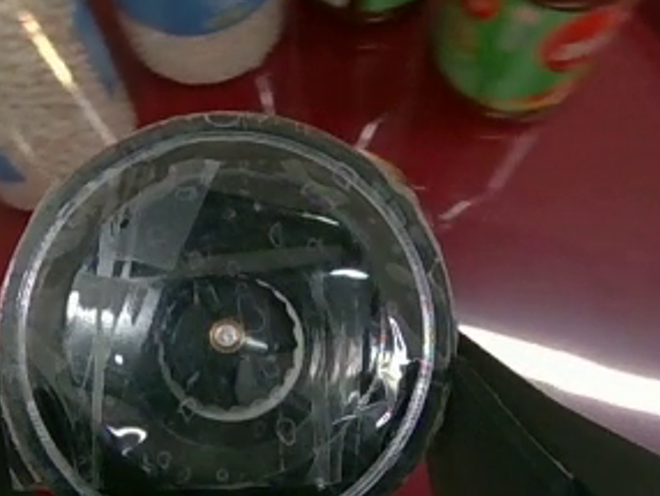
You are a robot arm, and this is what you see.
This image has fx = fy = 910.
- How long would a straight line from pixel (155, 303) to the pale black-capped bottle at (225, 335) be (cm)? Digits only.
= 1.0
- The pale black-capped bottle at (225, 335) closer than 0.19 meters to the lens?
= yes
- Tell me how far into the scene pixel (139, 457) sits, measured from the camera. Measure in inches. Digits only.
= 4.6
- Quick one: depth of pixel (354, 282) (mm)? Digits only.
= 122
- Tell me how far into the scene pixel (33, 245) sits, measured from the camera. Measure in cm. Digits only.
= 12.0
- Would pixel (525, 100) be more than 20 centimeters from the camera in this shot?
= yes
